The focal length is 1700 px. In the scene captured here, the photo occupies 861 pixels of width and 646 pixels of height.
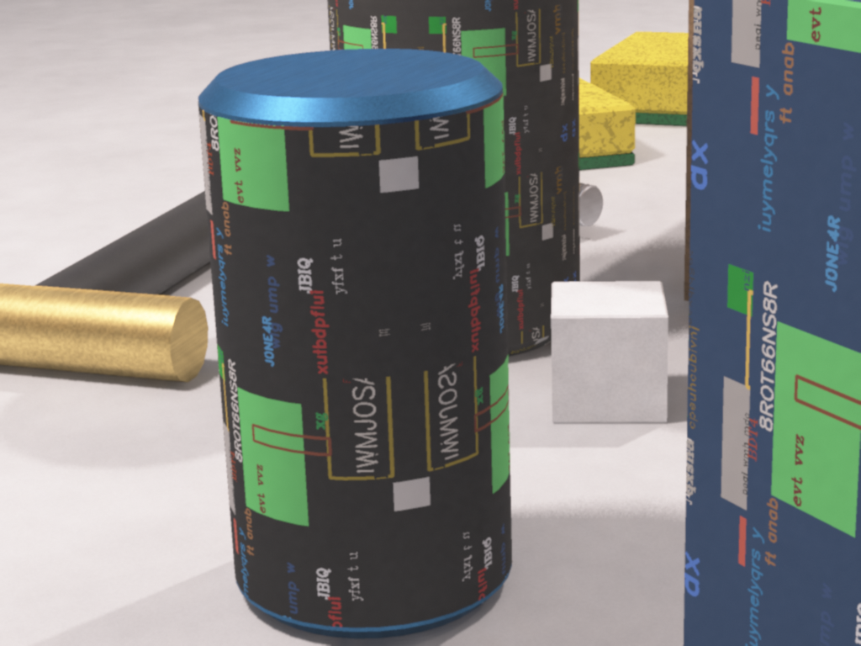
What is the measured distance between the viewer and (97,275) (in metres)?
0.573

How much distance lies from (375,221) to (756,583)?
0.487ft

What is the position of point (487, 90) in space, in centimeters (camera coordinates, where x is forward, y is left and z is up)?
(35.6, -1.2, 4.9)

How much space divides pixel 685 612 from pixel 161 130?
2.321 feet

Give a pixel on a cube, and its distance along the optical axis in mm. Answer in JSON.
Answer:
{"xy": [609, 352], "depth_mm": 486}

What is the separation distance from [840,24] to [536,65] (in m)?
0.338

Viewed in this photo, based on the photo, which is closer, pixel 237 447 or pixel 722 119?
pixel 722 119

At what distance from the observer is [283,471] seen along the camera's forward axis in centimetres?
36.6

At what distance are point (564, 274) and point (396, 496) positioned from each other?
20.0 cm

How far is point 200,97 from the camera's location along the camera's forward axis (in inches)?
14.31

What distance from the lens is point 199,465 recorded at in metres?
0.474

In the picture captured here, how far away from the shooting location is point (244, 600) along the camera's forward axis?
39.8cm

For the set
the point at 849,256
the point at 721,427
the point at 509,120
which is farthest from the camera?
the point at 509,120

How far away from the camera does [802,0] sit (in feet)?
0.620

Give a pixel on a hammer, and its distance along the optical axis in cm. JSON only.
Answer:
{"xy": [117, 322], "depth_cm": 53.0}

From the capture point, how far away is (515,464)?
46.8 centimetres

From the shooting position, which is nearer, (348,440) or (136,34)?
(348,440)

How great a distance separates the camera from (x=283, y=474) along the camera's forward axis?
367 millimetres

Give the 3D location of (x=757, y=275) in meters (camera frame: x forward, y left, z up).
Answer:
(0.205, -0.039, 0.006)
